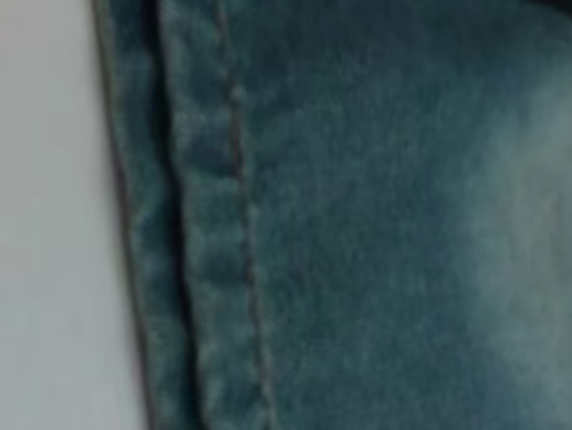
Need depth of the spot at column 499, row 49 from the camera. Approximately 261 mm.
Tell me if the spot at column 216, row 36 is beyond 130 mm from the camera. yes
What's nearer the camera in this picture, the spot at column 516, row 209 or the spot at column 24, row 126? The spot at column 24, row 126 is closer to the camera.
distance camera the spot at column 213, row 351 Roughly 190 mm.
